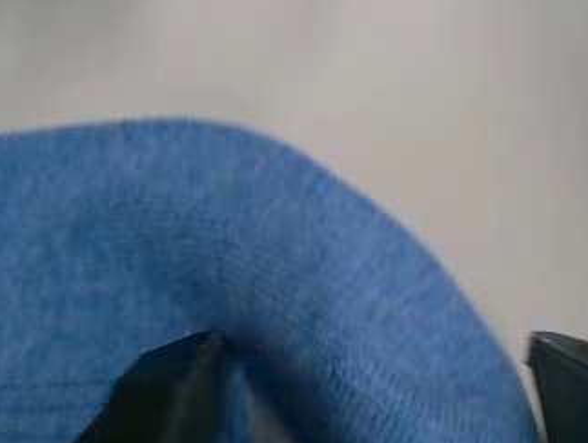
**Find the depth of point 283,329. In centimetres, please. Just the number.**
8.8

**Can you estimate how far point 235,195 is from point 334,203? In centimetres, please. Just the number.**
1.4

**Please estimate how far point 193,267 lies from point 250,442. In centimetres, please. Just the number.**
2.4

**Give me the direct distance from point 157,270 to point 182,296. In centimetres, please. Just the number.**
0.6

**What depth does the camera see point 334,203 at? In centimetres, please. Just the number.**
9.9

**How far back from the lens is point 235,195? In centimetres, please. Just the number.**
10.1

